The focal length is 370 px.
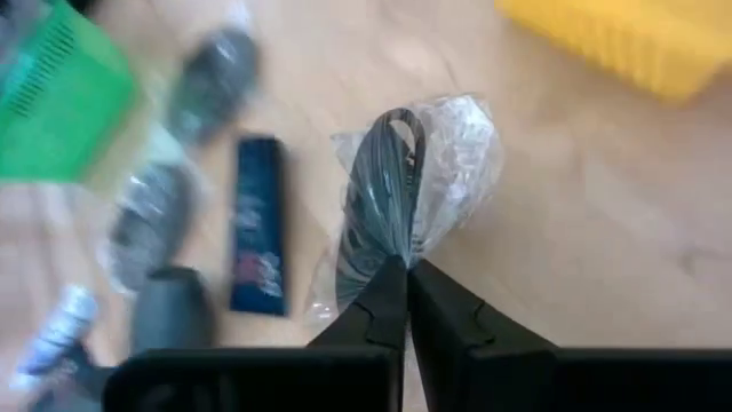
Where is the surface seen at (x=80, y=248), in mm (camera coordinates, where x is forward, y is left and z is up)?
(336, 262, -36)

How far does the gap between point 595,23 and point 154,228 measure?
0.283 metres

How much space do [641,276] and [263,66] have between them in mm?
251

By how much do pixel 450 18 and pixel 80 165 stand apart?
37.1 cm

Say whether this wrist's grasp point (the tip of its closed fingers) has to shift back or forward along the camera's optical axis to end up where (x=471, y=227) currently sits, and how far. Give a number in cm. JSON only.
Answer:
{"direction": "forward", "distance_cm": 5.8}

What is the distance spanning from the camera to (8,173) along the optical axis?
329 mm

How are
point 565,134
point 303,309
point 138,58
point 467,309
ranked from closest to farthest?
point 467,309, point 565,134, point 303,309, point 138,58

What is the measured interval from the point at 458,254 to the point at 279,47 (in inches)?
7.64

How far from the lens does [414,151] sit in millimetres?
119

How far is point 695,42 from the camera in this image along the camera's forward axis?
9.3 cm

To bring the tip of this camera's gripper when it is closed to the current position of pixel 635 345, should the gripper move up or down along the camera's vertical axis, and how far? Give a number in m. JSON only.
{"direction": "down", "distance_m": 0.029}

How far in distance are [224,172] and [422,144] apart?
0.183 metres

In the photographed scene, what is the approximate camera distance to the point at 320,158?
21.9cm

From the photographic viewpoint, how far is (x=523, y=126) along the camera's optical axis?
0.543 feet

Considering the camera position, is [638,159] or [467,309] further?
[638,159]

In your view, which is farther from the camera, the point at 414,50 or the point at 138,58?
the point at 138,58

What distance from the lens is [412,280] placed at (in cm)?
8.9

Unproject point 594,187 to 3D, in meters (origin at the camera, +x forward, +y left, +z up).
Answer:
(0.147, -0.090, 0.009)

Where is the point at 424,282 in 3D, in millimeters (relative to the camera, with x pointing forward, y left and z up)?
(87, -13, -17)

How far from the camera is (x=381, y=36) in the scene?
218mm

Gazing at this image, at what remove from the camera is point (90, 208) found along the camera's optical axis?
34.3 centimetres

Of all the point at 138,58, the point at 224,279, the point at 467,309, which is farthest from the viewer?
the point at 138,58

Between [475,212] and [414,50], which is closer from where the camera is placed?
[475,212]

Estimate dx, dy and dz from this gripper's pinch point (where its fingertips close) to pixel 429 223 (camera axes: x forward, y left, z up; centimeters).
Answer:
(0.2, -0.8, 1.4)

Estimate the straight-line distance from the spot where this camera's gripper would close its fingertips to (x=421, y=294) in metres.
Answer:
0.025

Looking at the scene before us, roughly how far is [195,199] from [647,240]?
263mm

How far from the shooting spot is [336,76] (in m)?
0.228
